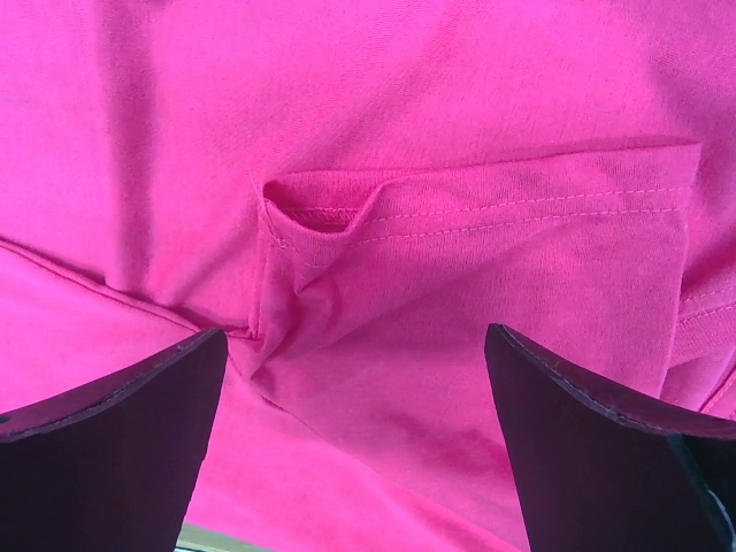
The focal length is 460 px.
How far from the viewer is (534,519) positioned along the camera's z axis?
0.356 ft

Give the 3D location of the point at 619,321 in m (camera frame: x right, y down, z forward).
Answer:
(0.093, 0.016, 0.168)

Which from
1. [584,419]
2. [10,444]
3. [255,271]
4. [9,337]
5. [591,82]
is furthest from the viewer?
[9,337]

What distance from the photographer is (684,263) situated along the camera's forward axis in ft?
0.511

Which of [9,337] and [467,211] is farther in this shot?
[9,337]

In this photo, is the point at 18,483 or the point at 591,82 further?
the point at 591,82

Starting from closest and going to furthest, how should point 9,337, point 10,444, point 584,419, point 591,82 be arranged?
1. point 10,444
2. point 584,419
3. point 591,82
4. point 9,337

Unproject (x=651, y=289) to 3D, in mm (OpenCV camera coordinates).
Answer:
(100, 4, 160)

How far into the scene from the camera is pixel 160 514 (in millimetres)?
103

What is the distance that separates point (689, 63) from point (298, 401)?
18.1 centimetres

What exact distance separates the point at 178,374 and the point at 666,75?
169mm

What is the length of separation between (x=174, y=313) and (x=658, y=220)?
179 mm

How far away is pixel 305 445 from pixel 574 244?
0.137m

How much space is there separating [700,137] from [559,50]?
0.055 meters

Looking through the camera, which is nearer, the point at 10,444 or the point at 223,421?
the point at 10,444

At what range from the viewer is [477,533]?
0.206m

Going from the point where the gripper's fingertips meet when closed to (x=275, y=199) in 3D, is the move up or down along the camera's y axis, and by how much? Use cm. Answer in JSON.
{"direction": "up", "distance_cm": 4.7}

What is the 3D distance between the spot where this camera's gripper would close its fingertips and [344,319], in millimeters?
23

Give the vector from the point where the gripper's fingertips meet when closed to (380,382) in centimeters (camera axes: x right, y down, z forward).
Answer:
(0.9, 2.2, 3.4)

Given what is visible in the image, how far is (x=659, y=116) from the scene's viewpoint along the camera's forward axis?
5.76 inches

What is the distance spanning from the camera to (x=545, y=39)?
142mm

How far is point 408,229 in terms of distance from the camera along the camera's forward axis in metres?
0.160

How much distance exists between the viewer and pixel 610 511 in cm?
7.3

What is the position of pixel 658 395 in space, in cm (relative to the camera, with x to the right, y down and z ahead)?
(11.1, 4.4, 17.3)

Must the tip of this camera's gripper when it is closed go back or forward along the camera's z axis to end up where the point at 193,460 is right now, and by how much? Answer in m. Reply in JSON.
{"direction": "back", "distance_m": 0.028}

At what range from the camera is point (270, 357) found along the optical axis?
0.178m

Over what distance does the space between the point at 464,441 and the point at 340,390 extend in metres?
0.056
